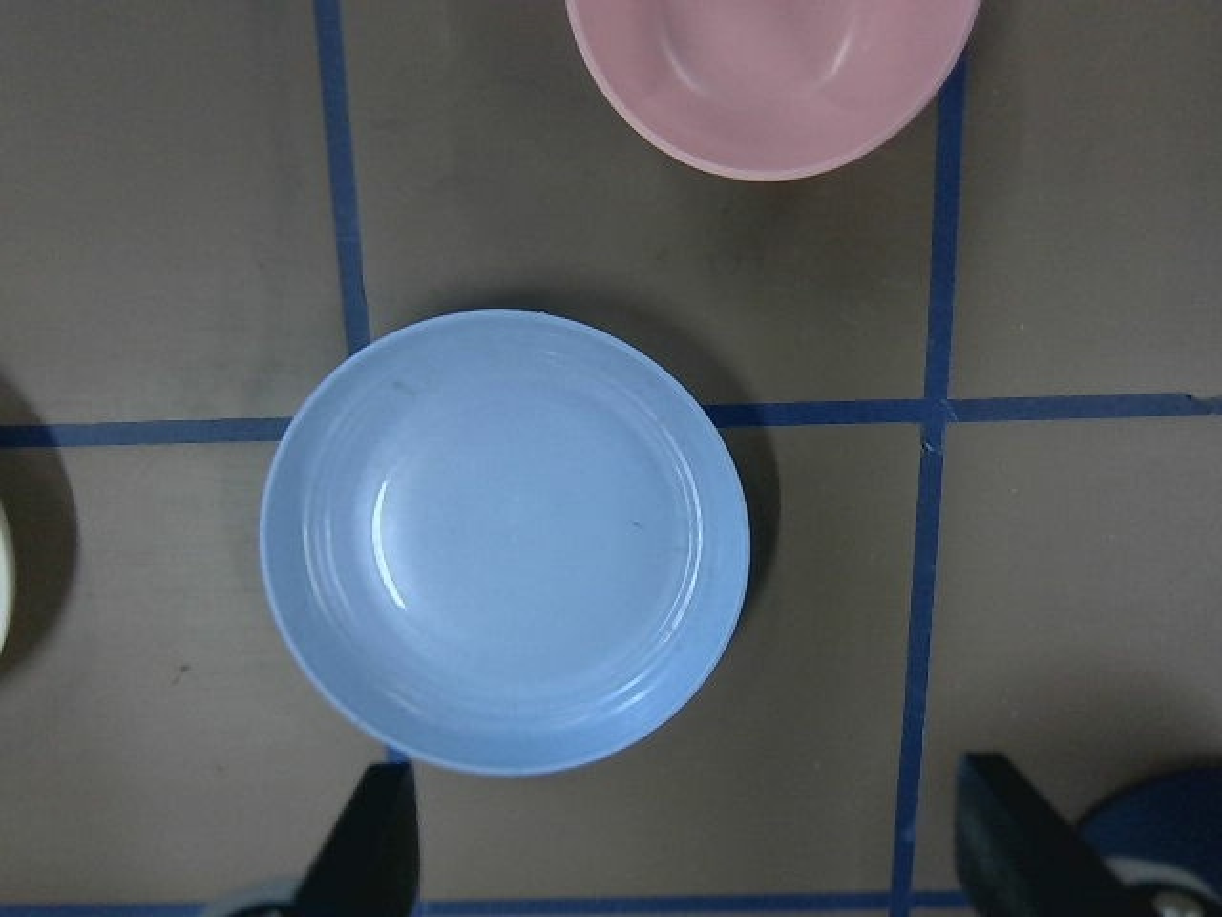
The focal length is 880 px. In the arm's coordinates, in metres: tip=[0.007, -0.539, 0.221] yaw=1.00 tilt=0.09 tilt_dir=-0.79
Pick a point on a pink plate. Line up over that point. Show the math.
Pink plate: at (760, 90)
Where the gripper would land: (654, 500)
Error right in the picture ≈ 0.041 m
Error up in the picture ≈ 0.163 m
Picture right, in the arm's axes = (cos(yaw), sin(yaw)) = (cos(1.00), sin(1.00)) = (0.540, 0.841)
Picture up, in the arm's axes = (-sin(yaw), cos(yaw)) = (-0.841, 0.540)
Move = error right × picture right + error up × picture up = 0.041 × (0.540, 0.841) + 0.163 × (-0.841, 0.540) = (-0.115, 0.123) m
Target = tip + move = (0.007, -0.539) + (-0.115, 0.123) = (-0.108, -0.416) m
Length of the move = √((-0.115)² + 0.123²) = 0.168 m
Lined up before moving (within 0.02 m)? 0.168 ≥ 0.02, so no
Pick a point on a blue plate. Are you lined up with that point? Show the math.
Blue plate: at (506, 543)
Where the gripper would land: (654, 500)
Error right in the picture ≈ -0.064 m
Error up in the picture ≈ -0.019 m
Picture right, in the arm's axes = (cos(yaw), sin(yaw)) = (cos(1.00), sin(1.00)) = (0.540, 0.841)
Picture up, in the arm's axes = (-sin(yaw), cos(yaw)) = (-0.841, 0.540)
Move = error right × picture right + error up × picture up = -0.064 × (0.540, 0.841) + (-0.019) × (-0.841, 0.540) = (-0.019, -0.064) m
Target = tip + move = (0.007, -0.539) + (-0.019, -0.064) = (-0.012, -0.603) m
Length of the move = √((-0.019)² + (-0.064)²) = 0.067 m
Lined up (within 0.02 m)? 0.067 ≥ 0.02, so no
